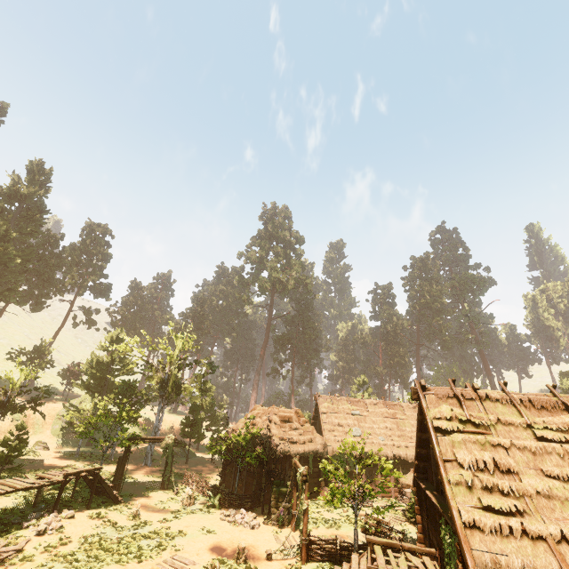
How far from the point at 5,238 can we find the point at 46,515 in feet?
130

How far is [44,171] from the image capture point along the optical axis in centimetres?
4444

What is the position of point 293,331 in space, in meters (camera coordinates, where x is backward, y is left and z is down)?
(-69.50, -2.28, 11.40)

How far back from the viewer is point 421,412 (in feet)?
42.4

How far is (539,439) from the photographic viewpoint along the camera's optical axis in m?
9.93

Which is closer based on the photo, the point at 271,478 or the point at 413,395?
the point at 413,395

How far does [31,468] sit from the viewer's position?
78.0 feet

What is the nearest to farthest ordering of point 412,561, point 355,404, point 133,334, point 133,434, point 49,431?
point 412,561 → point 133,434 → point 355,404 → point 49,431 → point 133,334

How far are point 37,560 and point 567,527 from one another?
60.3ft

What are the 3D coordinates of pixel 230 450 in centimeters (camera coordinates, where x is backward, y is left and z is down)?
(-2522, 477, 1470)

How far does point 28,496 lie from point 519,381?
10253cm

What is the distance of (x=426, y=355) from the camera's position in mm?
69625

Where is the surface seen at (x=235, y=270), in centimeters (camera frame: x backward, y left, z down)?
(-7531, 1306, -365)

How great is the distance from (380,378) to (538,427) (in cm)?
6001

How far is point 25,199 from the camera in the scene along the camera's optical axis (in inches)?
1665

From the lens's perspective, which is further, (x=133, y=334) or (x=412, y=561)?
(x=133, y=334)

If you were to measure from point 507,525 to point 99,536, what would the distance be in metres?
16.7

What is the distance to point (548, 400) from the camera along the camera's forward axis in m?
11.1

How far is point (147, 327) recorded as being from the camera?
6944 cm

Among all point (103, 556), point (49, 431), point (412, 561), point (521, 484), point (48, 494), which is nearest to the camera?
point (521, 484)

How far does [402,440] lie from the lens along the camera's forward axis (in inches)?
1053

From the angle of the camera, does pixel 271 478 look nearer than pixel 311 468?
Yes

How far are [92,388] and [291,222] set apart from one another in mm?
51650
